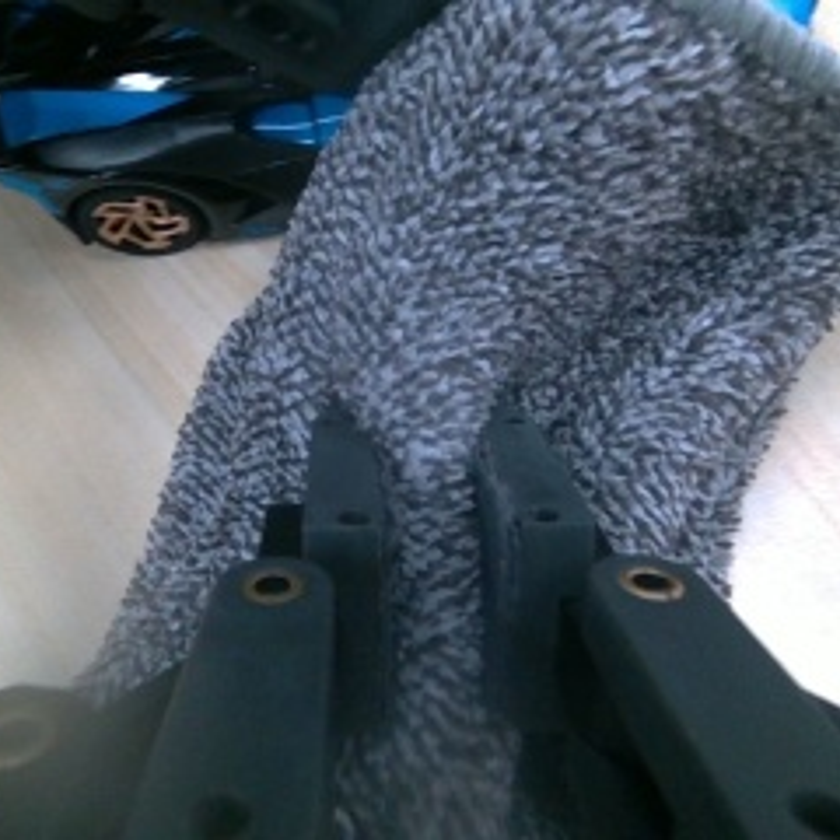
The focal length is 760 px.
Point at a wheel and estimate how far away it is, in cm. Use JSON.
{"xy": [138, 218], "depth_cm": 13.7}
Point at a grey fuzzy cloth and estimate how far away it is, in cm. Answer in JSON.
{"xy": [614, 197], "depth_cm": 7.7}
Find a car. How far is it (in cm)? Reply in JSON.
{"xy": [103, 113], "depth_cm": 12.6}
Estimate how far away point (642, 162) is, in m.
0.076
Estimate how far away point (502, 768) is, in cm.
7.6
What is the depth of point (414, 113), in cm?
8.3
